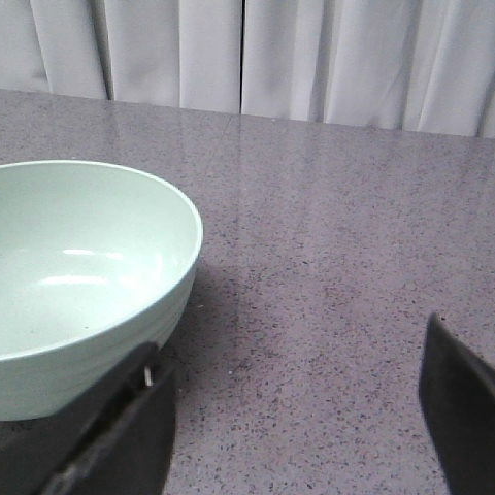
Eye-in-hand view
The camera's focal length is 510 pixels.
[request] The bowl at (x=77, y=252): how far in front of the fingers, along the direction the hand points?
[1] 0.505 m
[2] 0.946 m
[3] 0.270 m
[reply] [3] 0.270 m
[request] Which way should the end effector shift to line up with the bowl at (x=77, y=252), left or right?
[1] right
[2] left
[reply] [2] left
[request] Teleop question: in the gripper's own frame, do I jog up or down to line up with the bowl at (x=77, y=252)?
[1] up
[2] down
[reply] [2] down
